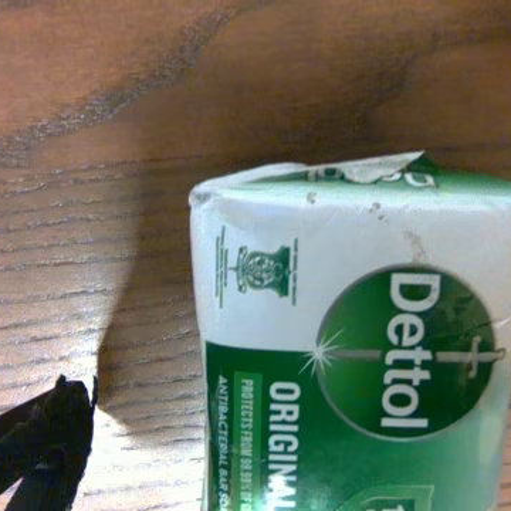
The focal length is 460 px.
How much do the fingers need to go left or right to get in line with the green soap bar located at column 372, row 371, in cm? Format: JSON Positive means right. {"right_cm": 0.9}
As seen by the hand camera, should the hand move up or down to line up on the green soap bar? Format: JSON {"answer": "up"}
